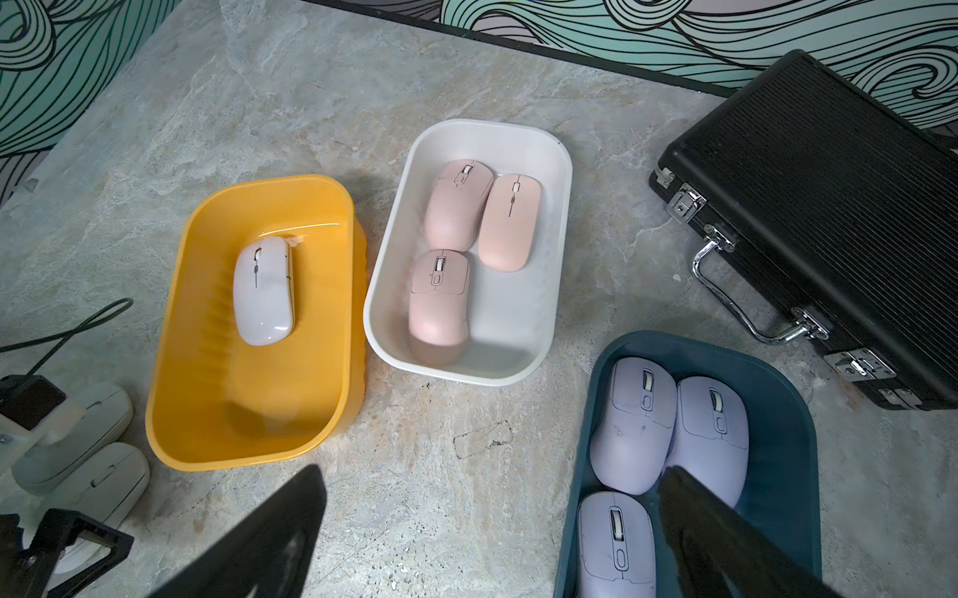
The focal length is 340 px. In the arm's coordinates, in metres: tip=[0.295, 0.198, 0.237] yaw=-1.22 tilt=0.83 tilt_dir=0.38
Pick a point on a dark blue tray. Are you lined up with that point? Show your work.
Dark blue tray: at (776, 505)
Going straight down, the gripper lands at: (494, 452)
Offset right in the image ~ 0.218 m
Offset up in the image ~ -0.032 m
Image right, in the arm's axes = (cos(yaw), sin(yaw)) = (cos(-1.22), sin(-1.22)) = (0.344, -0.939)
Image up, in the arm's axes = (-sin(yaw), cos(yaw)) = (0.939, 0.344)
Move = offset right * image right + offset up * image up = 0.218 * (0.344, -0.939) + (-0.032) * (0.939, 0.344) = (0.045, -0.216) m
Target = tip + move = (0.295, 0.198) + (0.045, -0.216) = (0.340, -0.018) m
Distance to move = sqrt(0.045**2 + (-0.216)**2) = 0.221 m
Lined up (within 0.02 m)? 0.221 >= 0.02, so no
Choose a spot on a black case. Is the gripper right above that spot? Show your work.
Black case: at (813, 179)
Going straight down, the gripper lands at: (494, 452)
Offset right in the image ~ 0.308 m
Offset up in the image ~ 0.230 m
Image right, in the arm's axes = (cos(yaw), sin(yaw)) = (cos(-1.22), sin(-1.22)) = (0.344, -0.939)
Image up, in the arm's axes = (-sin(yaw), cos(yaw)) = (0.939, 0.344)
Move = offset right * image right + offset up * image up = 0.308 * (0.344, -0.939) + 0.230 * (0.939, 0.344) = (0.322, -0.210) m
Target = tip + move = (0.295, 0.198) + (0.322, -0.210) = (0.617, -0.012) m
Distance to move = sqrt(0.322**2 + (-0.210)**2) = 0.384 m
Lined up (within 0.02 m)? 0.384 >= 0.02, so no
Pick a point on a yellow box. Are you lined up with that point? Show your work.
Yellow box: at (244, 405)
Going straight down, the gripper lands at: (494, 452)
Offset right in the image ~ -0.248 m
Offset up in the image ~ 0.038 m
Image right, in the arm's axes = (cos(yaw), sin(yaw)) = (cos(-1.22), sin(-1.22)) = (0.344, -0.939)
Image up, in the arm's axes = (-sin(yaw), cos(yaw)) = (0.939, 0.344)
Move = offset right * image right + offset up * image up = -0.248 * (0.344, -0.939) + 0.038 * (0.939, 0.344) = (-0.050, 0.246) m
Target = tip + move = (0.295, 0.198) + (-0.050, 0.246) = (0.245, 0.444) m
Distance to move = sqrt((-0.050)**2 + 0.246**2) = 0.251 m
Lined up (within 0.02 m)? 0.251 >= 0.02, so no
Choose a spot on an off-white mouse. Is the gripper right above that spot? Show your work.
Off-white mouse: at (264, 262)
Going straight down, the gripper lands at: (494, 452)
Offset right in the image ~ -0.248 m
Offset up in the image ~ 0.175 m
Image right, in the arm's axes = (cos(yaw), sin(yaw)) = (cos(-1.22), sin(-1.22)) = (0.344, -0.939)
Image up, in the arm's axes = (-sin(yaw), cos(yaw)) = (0.939, 0.344)
Move = offset right * image right + offset up * image up = -0.248 * (0.344, -0.939) + 0.175 * (0.939, 0.344) = (0.079, 0.293) m
Target = tip + move = (0.295, 0.198) + (0.079, 0.293) = (0.374, 0.491) m
Distance to move = sqrt(0.079**2 + 0.293**2) = 0.303 m
Lined up (within 0.02 m)? 0.303 >= 0.02, so no
